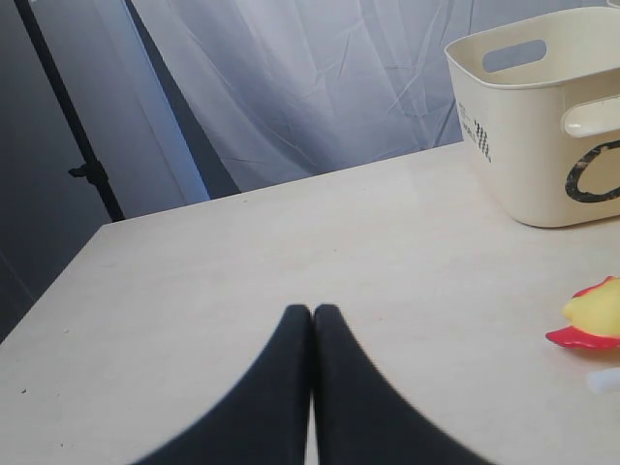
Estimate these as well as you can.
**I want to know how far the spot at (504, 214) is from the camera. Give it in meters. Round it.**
0.49 m

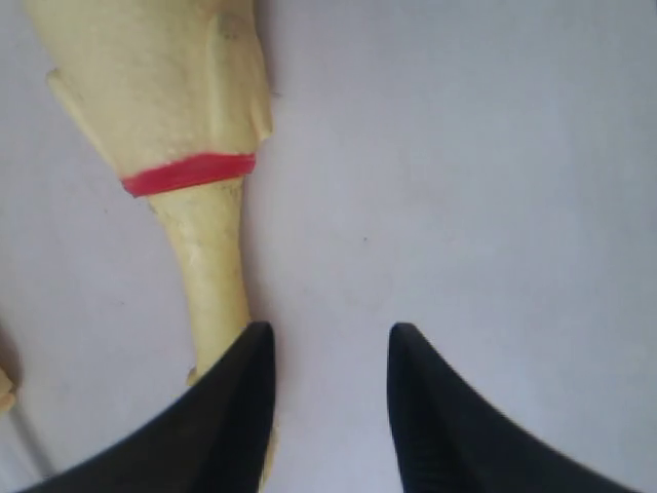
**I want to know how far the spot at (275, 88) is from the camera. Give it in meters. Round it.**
0.24 m

